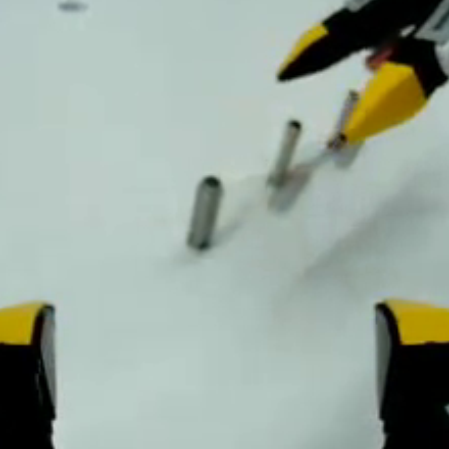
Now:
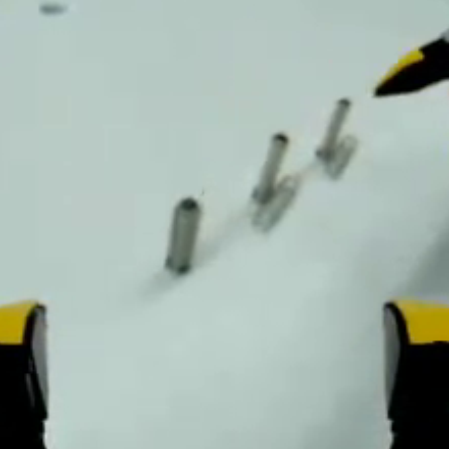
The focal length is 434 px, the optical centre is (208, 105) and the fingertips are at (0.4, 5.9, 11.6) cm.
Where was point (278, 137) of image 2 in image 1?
[292, 124]
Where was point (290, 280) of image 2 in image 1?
[305, 259]
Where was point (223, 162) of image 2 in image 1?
[235, 147]
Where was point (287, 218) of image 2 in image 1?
[301, 201]
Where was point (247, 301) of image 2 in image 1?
[264, 278]
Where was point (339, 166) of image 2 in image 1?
[350, 155]
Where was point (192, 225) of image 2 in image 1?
[214, 202]
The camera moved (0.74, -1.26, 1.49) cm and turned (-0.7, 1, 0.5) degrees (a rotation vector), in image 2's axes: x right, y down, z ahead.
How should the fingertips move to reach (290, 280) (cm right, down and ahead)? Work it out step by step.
Same point in image 1: (305, 259)
Lens distortion: too large to triangulate
Estimated depth ≈ 25.8 cm
Right of the camera ≈ 5.3 cm
Down from the camera ≈ 11.2 cm
From the fingertips = (right, down, depth) − fingertips = (5.3, 11.2, 25.8) − (0.4, 5.9, 11.6) = (4.9, 5.3, 14.2) cm
Would closing now pinch that exact spot? no
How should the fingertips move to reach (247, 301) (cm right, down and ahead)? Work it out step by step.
Same point in image 1: (264, 278)
Lens distortion: too large to triangulate
Estimated depth ≈ 24.2 cm
Right of the camera ≈ 2.4 cm
Down from the camera ≈ 11.7 cm
From the fingertips = (right, down, depth) − fingertips = (2.4, 11.7, 24.2) − (0.4, 5.9, 11.6) = (2.0, 5.8, 12.6) cm
Would closing now pinch that exact spot? no
